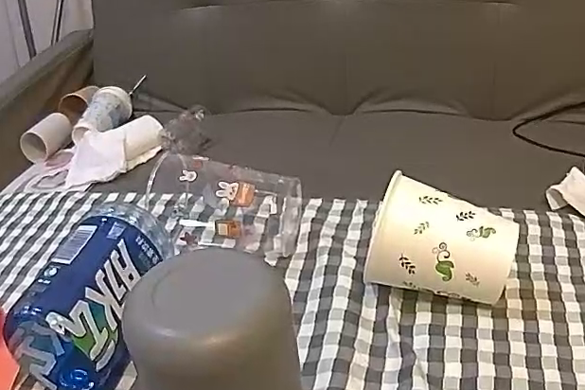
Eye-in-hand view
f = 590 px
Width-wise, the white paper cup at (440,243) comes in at 57 millimeters.
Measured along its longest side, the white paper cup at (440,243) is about 82 millimeters.
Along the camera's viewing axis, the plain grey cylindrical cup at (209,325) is 205 millimeters out.
